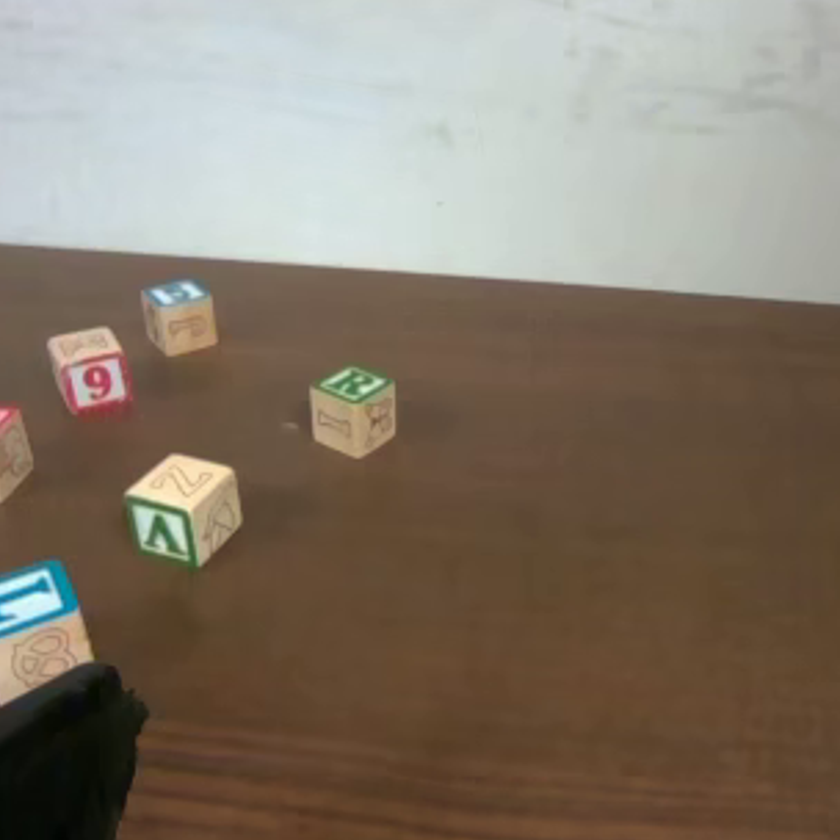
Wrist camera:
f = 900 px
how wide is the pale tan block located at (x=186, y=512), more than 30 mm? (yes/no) Yes
